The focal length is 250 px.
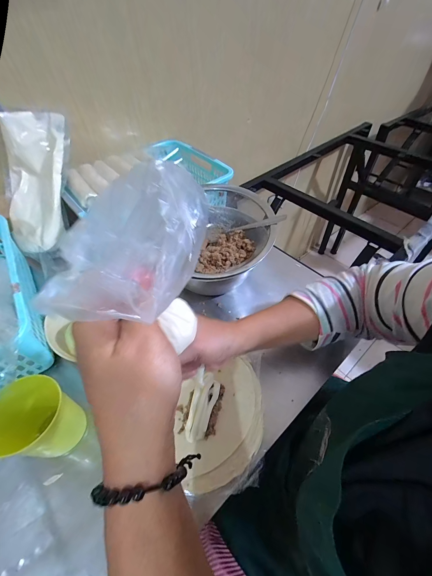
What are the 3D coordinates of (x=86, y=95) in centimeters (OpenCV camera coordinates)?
(-24.8, -37.3, 52.0)

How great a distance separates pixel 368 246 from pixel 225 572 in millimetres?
702

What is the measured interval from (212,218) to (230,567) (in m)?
0.56

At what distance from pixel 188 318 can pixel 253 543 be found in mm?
358

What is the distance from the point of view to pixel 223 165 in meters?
0.55

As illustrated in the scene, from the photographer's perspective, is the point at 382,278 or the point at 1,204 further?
the point at 1,204

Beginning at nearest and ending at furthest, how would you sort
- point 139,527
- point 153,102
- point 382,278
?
point 139,527 → point 382,278 → point 153,102

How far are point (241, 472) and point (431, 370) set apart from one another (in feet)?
0.73

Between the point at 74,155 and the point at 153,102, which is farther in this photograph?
the point at 153,102

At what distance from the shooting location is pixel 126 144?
607mm

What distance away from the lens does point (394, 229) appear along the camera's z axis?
63.73 inches

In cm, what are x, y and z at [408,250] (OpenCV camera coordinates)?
(43.3, -8.2, 53.3)

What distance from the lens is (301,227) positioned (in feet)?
3.81

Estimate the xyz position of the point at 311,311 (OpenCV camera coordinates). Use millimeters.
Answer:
(120, 31, 300)

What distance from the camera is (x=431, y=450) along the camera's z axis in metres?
0.15

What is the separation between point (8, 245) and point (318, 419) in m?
0.50

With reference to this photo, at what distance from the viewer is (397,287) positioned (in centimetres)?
25.5

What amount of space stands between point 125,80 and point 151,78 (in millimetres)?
68

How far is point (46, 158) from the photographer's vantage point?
488 mm

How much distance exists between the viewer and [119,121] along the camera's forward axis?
22.72 inches

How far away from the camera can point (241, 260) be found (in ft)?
1.36

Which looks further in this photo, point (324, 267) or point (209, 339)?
point (324, 267)

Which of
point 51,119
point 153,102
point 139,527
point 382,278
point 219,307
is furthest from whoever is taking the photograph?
point 153,102
